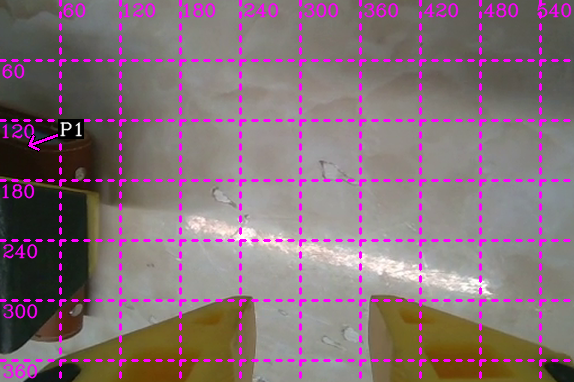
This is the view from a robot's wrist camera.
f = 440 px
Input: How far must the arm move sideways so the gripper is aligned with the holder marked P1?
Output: Left 4.4 in.
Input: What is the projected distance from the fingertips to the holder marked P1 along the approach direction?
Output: 3.6 in.
